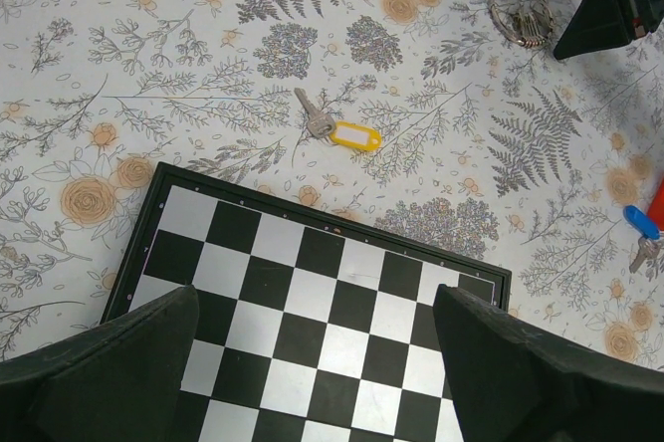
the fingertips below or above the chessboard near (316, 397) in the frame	above
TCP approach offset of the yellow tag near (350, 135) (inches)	9.6
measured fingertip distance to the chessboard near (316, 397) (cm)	19.5
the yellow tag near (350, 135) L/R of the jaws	right
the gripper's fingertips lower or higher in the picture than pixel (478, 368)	higher
